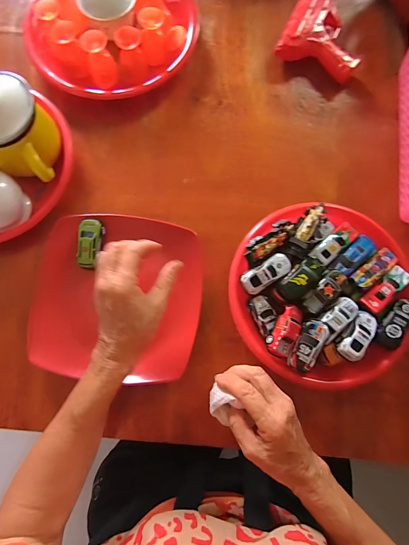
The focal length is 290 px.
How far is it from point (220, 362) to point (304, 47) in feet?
1.54

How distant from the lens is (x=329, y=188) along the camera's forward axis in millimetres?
424

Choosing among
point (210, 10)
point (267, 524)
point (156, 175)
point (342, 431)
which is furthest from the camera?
point (210, 10)

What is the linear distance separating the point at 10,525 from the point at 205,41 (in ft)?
2.11

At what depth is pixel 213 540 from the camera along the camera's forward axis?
276 mm

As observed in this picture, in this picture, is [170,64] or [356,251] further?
[170,64]

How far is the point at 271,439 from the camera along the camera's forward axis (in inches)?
11.07

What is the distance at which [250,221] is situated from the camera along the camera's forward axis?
1.363 feet

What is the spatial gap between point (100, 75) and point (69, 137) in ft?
0.38

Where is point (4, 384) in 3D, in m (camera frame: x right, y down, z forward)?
(-0.254, 0.142, 0.364)

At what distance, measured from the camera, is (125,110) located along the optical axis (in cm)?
44.7

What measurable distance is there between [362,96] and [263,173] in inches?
7.94

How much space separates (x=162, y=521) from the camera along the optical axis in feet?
0.93

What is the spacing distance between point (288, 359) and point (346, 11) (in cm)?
57.7

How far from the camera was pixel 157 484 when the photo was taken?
0.42 metres

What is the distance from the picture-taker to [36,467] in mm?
263

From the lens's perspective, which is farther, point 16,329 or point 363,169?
point 363,169

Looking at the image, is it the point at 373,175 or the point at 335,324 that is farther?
the point at 373,175

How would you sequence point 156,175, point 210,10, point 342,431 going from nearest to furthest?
point 342,431, point 156,175, point 210,10

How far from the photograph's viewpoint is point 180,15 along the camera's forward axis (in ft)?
1.48

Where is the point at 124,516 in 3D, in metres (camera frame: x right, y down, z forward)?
(-0.104, 0.317, 0.377)

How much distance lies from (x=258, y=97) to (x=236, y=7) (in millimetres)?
173

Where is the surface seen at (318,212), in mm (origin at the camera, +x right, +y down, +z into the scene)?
(146, -77, 385)
